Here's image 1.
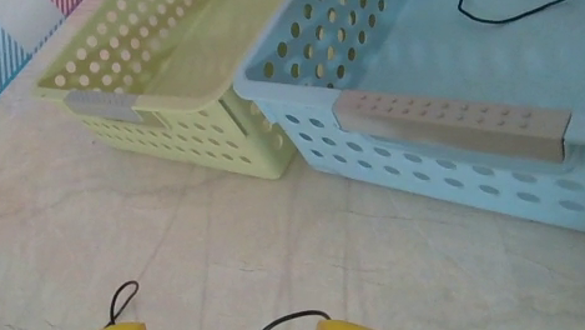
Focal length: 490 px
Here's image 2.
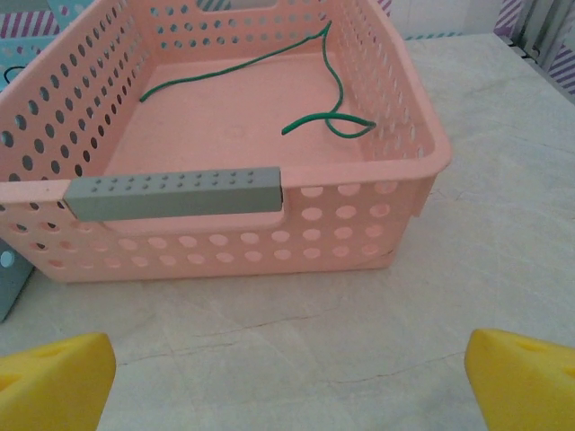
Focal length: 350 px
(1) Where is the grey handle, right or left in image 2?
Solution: Left
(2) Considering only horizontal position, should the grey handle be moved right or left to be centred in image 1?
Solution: Left
